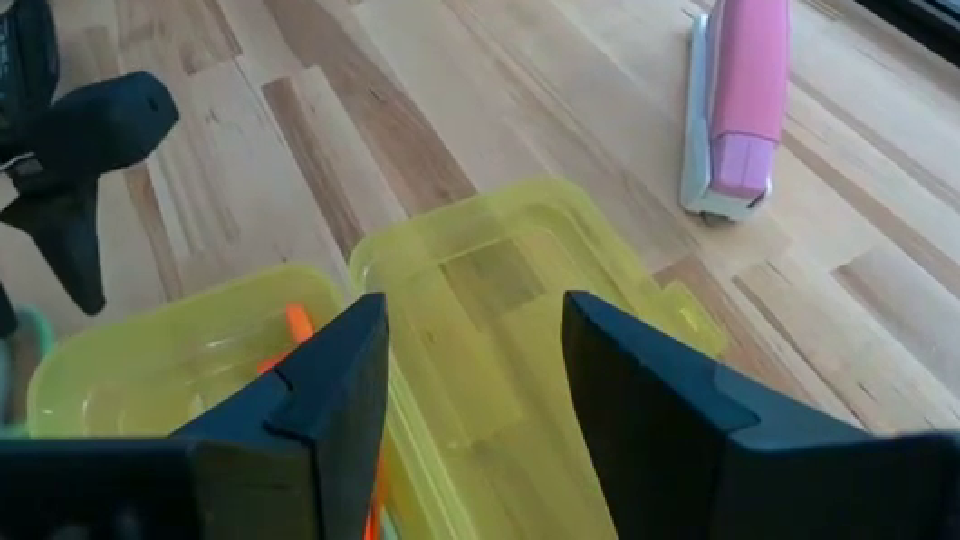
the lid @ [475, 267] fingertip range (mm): 217
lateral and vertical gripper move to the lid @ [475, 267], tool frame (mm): 15 right, 85 down
